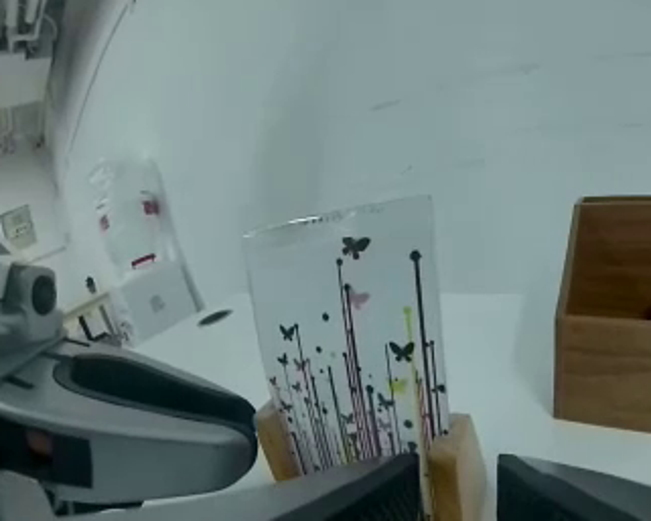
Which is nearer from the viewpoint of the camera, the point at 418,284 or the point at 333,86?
the point at 418,284

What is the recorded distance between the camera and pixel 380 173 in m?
0.635

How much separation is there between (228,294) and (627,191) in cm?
129.1

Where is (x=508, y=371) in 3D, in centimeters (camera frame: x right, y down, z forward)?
(13.4, 8.6, 19.3)

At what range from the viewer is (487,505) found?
0.106m

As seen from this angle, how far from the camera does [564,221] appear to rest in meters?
0.401

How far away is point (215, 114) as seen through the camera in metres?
0.983

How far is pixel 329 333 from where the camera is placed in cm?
12.1

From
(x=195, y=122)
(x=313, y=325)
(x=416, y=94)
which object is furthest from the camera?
(x=195, y=122)

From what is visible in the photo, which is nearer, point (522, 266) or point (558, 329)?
point (558, 329)

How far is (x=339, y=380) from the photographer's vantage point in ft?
0.387

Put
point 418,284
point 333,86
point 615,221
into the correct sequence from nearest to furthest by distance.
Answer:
point 418,284, point 615,221, point 333,86

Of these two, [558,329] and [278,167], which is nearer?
[558,329]

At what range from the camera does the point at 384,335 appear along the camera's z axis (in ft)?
0.353

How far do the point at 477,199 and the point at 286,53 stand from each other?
0.582 meters

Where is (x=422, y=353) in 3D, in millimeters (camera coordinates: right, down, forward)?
(32, 33, 100)

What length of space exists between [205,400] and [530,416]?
18.8cm

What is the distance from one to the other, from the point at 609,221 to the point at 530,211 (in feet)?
1.056

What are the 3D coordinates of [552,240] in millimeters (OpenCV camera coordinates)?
(375, -46, 422)

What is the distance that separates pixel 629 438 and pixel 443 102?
566 mm

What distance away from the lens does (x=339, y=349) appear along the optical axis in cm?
11.8

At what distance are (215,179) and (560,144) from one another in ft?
3.284

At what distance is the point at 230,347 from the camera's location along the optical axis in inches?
17.61
